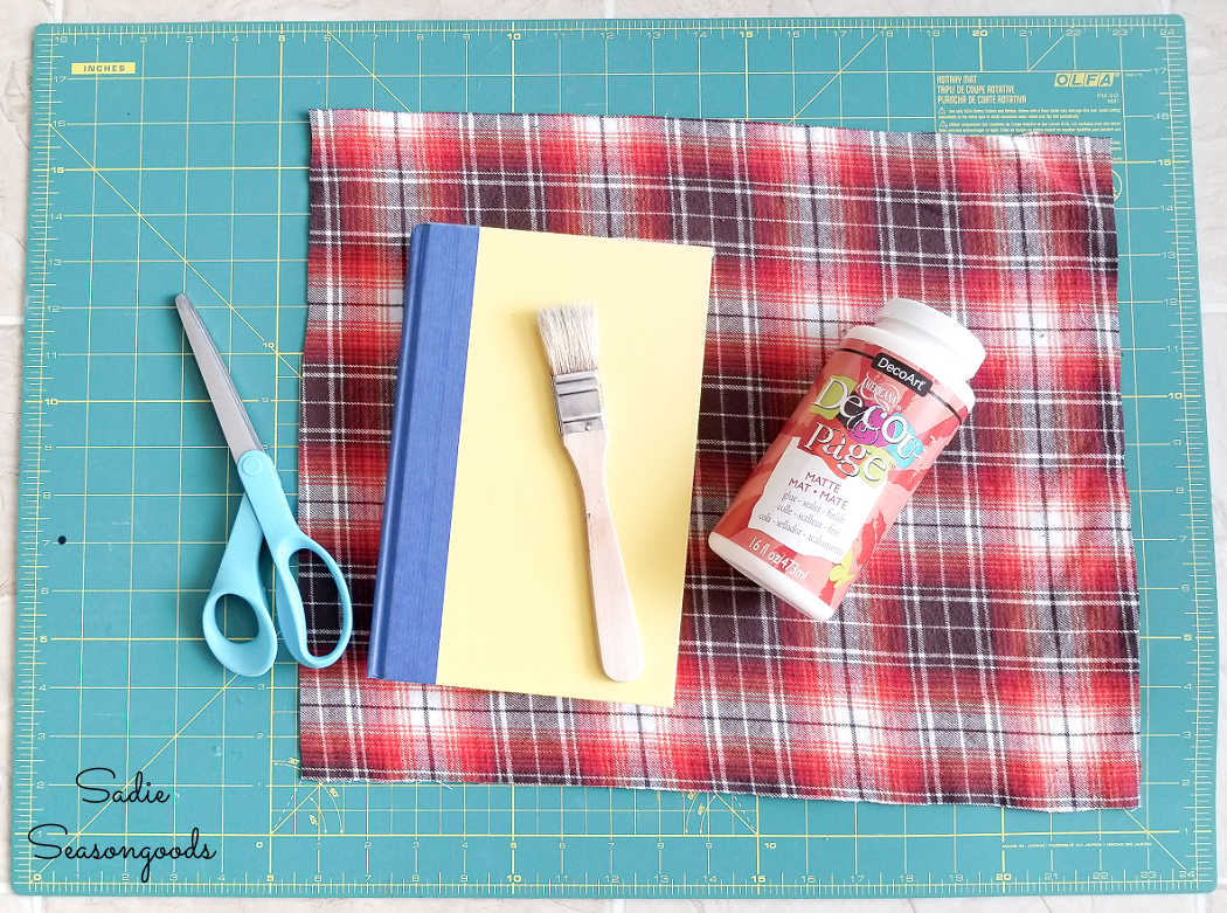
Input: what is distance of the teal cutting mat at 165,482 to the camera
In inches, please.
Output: 23.3in
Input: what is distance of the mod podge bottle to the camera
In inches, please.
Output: 20.4in
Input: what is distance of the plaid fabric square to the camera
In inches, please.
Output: 23.2in
